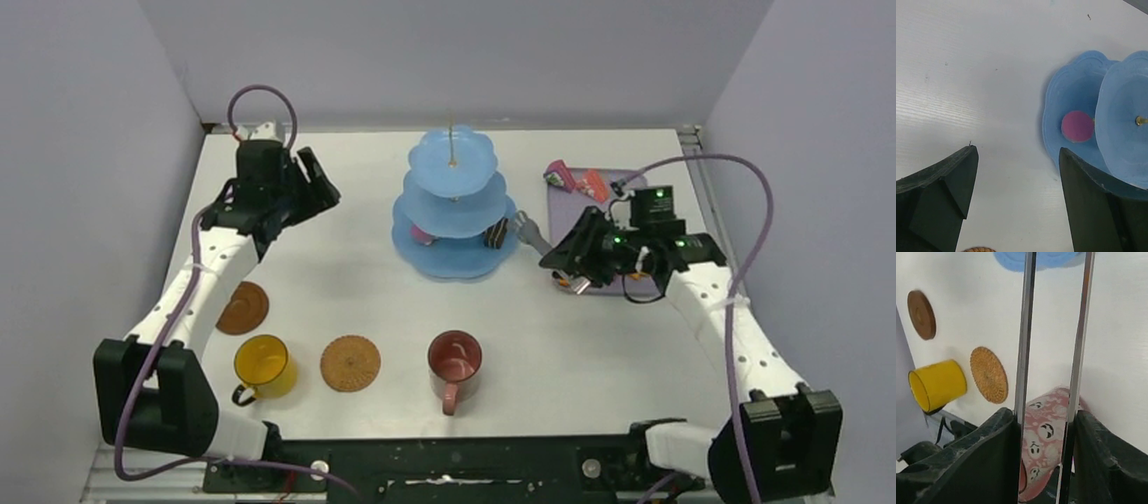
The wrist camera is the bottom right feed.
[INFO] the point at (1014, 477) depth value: 12.2cm
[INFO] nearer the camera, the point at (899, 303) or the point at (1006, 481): the point at (1006, 481)
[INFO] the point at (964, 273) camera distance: 48.1cm
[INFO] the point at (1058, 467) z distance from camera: 46.8cm
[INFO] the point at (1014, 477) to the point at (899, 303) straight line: 73.6cm
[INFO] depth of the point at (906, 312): 73.6cm
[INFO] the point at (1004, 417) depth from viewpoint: 12.2cm
